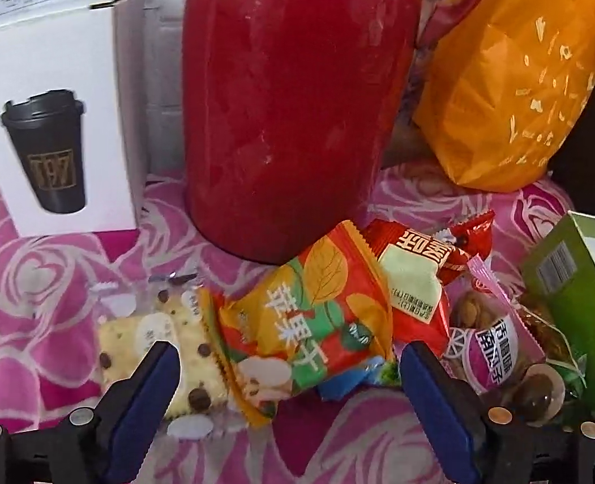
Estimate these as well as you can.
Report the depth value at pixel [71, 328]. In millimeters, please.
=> 153 mm
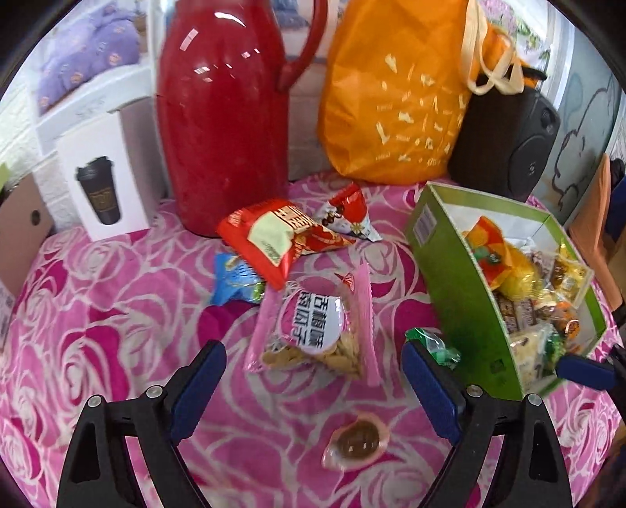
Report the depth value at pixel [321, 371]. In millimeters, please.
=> 158 mm
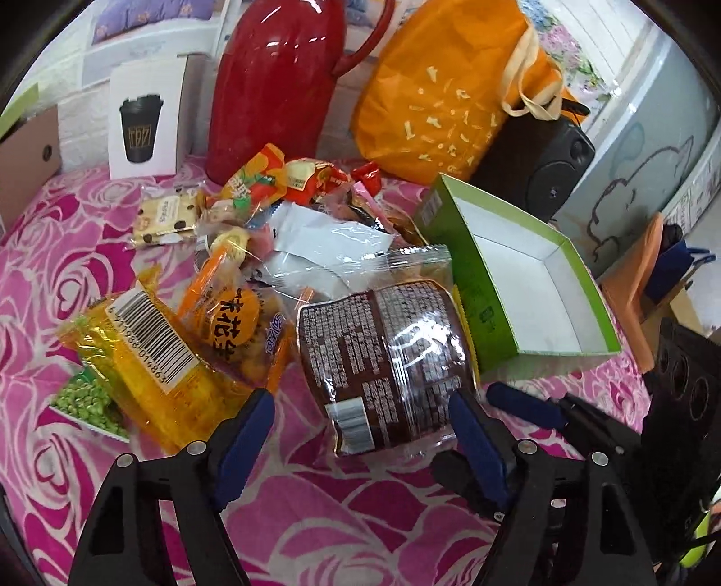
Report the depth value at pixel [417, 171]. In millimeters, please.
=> 341 mm
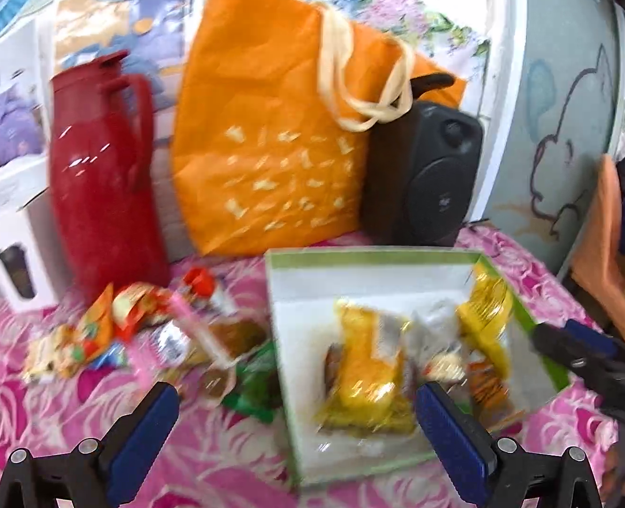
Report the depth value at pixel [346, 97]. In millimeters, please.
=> 289 mm
